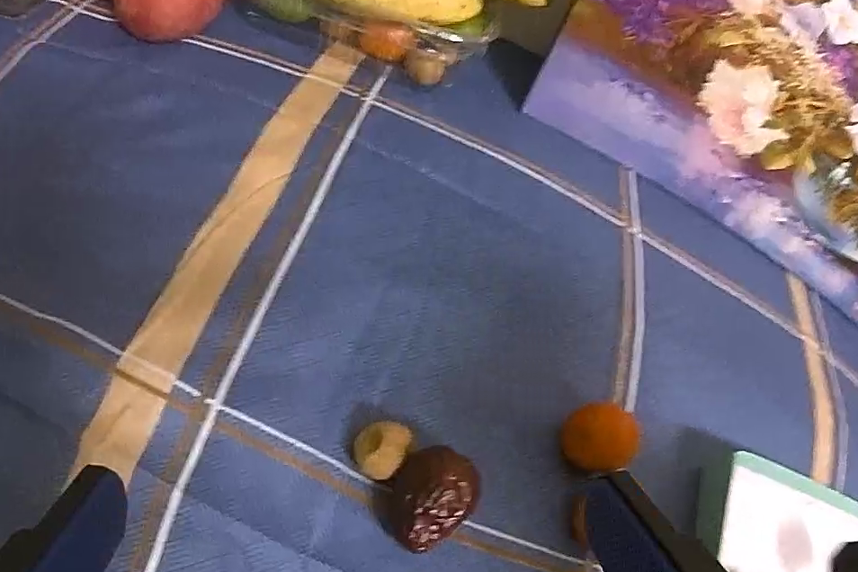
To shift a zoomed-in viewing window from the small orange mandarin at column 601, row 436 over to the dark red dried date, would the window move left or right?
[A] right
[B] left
[B] left

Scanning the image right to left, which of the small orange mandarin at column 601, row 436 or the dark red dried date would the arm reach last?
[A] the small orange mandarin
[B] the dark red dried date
[B] the dark red dried date

